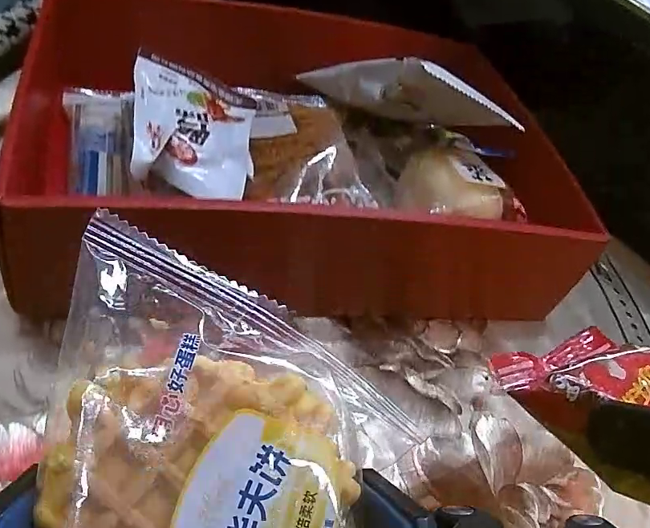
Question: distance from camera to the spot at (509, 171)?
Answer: 0.354m

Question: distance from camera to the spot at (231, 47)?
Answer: 0.356m

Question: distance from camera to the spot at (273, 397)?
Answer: 0.132m

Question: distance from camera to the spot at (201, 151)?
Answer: 0.253m

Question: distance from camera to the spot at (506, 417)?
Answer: 0.277m

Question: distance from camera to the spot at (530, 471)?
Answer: 0.261m

